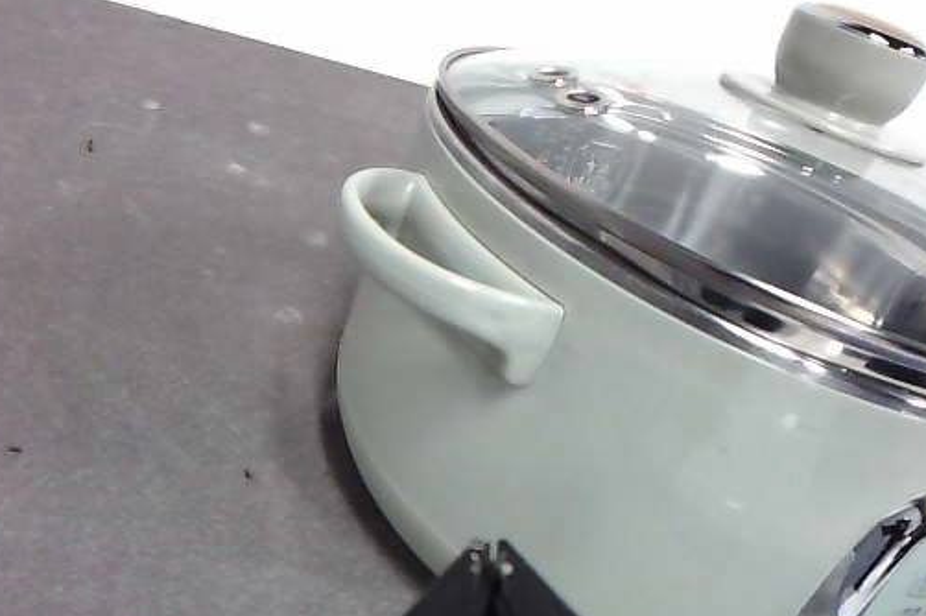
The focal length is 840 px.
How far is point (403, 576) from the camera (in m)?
0.28
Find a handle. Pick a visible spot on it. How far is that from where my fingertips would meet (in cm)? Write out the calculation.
Where the fingertips would meet: pixel (489, 568), depth ≈ 13.3 cm
Handle: pixel (502, 310), depth ≈ 19.5 cm
Forward = object depth - fingertip depth = 19.5 - 13.3 = 6.2 cm
Right of the fingertips ≈ 0.3 cm
Down from the fingertips ≈ -4.8 cm
Distance = √(forward² + right² + down²) = √(6.2² + 0.3² + (-4.8)²) = 7.8 cm
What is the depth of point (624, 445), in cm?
20.7
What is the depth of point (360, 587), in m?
0.27
